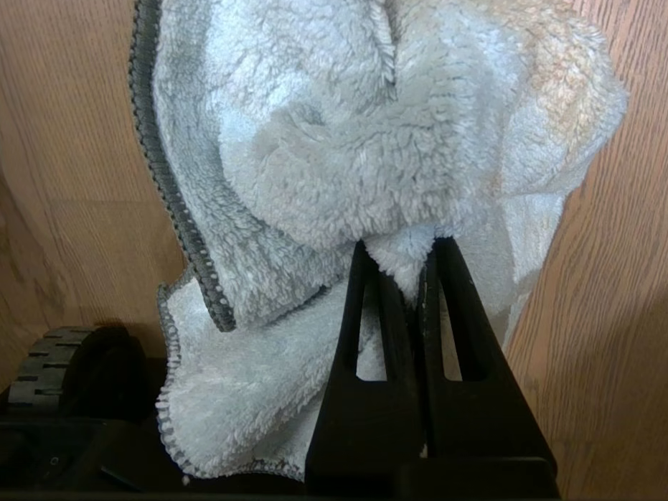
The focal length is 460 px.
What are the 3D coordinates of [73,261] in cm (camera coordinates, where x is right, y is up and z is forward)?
(-28.2, -1.2, 51.7)

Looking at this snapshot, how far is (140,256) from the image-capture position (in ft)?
1.65

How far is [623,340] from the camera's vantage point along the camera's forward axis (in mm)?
482

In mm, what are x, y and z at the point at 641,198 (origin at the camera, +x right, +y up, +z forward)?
(294, 50, 417)

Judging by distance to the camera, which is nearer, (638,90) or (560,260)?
(638,90)

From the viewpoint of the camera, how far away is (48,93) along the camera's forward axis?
44.3cm

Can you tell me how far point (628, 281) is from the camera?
0.45 metres

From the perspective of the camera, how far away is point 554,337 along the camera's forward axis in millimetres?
486

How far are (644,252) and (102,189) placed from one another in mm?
551

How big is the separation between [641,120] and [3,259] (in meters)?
0.66

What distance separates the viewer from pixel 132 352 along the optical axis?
533mm

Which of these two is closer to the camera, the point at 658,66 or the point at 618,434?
the point at 658,66

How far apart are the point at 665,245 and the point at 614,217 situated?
2.63 inches

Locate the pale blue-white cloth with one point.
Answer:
[372,136]

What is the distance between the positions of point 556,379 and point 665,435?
17.5 centimetres

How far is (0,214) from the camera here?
503 millimetres

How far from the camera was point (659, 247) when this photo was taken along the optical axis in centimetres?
43.7

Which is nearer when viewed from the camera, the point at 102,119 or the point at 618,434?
the point at 102,119
